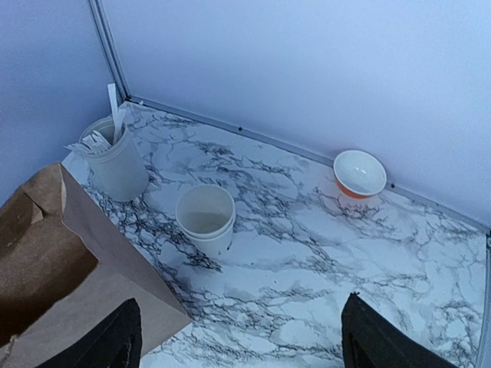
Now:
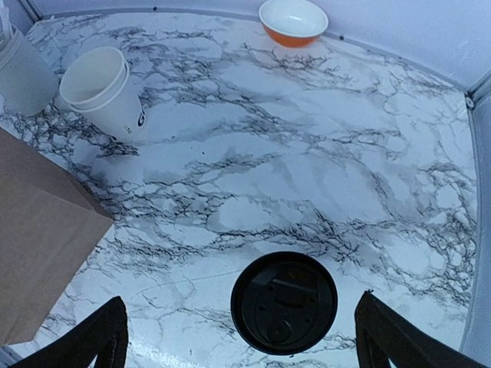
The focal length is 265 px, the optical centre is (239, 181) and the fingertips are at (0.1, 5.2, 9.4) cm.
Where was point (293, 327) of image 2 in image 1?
out of view
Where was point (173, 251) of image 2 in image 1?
[240, 353]
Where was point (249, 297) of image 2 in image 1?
out of view
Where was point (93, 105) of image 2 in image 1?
[204, 237]
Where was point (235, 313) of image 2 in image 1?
out of view
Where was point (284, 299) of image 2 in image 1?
out of view
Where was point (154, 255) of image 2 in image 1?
[223, 353]
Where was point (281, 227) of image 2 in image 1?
[325, 346]
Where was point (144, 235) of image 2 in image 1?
[218, 337]
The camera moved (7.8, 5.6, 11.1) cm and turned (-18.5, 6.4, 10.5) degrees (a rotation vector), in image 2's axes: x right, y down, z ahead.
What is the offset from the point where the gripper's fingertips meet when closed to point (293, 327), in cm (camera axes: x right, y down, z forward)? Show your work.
Match in image 1: out of view, so can't triangulate
Depth ≈ 18.0 cm
Right of the camera ≈ 4.2 cm
Down from the camera ≈ 11.2 cm
Offset = (right, down, depth) - fingertips = (4.2, 11.2, 18.0) - (0.1, 5.2, 9.4) = (4.1, 6.0, 8.6) cm
Would the fingertips close on that exact spot? no
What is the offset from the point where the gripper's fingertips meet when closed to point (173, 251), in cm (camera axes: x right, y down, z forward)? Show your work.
Match in image 1: (240, 353)
Lens distortion: too large to triangulate
Depth ≈ 31.8 cm
Right of the camera ≈ -8.2 cm
Down from the camera ≈ 8.8 cm
Offset = (right, down, depth) - fingertips = (-8.2, 8.8, 31.8) - (0.1, 5.2, 9.4) = (-8.3, 3.6, 22.4) cm
Would the fingertips close on that exact spot? no
